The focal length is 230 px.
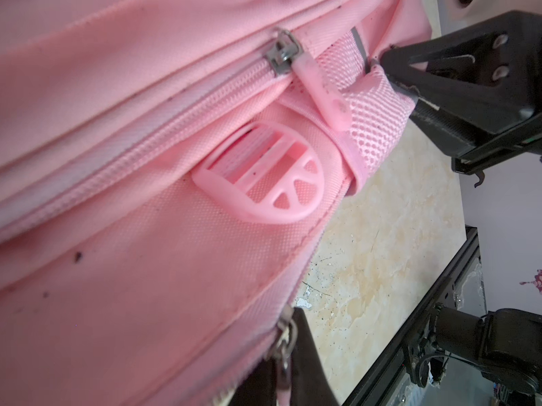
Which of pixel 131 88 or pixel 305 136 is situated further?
pixel 305 136

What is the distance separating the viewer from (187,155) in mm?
77

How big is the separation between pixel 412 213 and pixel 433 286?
0.15 metres

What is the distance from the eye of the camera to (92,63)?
0.06m

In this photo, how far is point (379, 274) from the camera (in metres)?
0.31

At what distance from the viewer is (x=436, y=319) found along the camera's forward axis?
1.215 feet

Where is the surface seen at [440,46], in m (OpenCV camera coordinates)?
(0.102, -0.088, 0.130)

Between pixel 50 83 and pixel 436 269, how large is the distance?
535mm

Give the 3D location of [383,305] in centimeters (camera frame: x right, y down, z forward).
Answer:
(15.9, 13.4, 31.6)

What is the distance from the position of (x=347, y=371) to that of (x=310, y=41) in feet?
1.03

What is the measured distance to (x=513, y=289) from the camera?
529mm

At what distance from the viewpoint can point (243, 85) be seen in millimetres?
80

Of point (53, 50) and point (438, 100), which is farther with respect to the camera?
point (438, 100)

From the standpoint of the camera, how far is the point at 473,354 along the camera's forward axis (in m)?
0.32

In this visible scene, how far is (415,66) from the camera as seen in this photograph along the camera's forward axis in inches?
5.29

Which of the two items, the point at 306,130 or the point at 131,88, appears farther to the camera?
the point at 306,130
